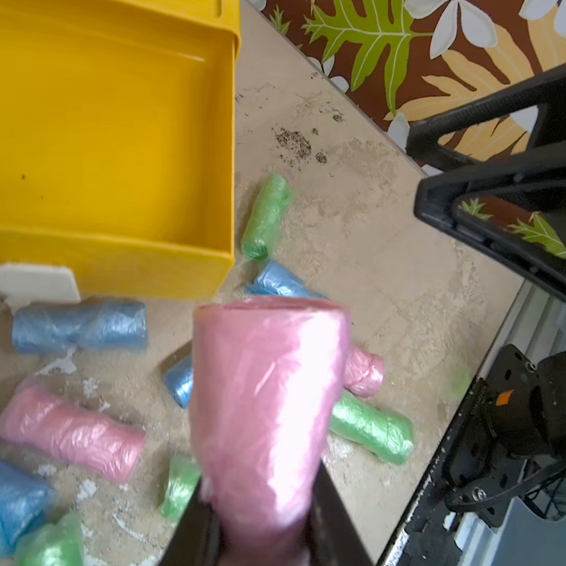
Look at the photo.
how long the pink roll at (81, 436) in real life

10.3 cm.

